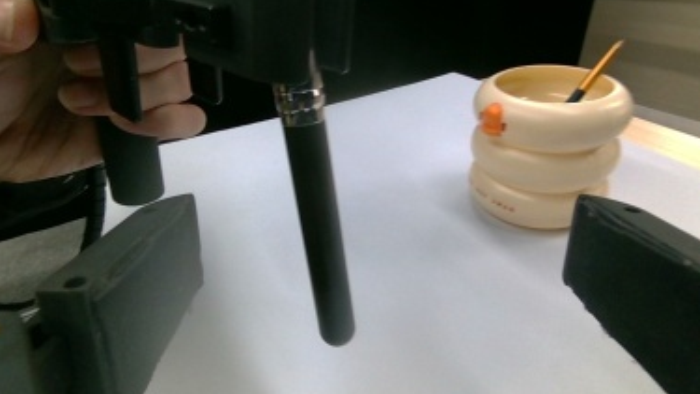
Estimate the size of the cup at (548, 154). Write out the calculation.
True size ≈ 12.7 cm
Edges: (543, 229), (556, 65)
Size in pixels = √((556 − 543)² + (229 − 65)²) = 165 px
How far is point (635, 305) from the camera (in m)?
0.075
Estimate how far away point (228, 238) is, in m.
0.333
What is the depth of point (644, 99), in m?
1.367
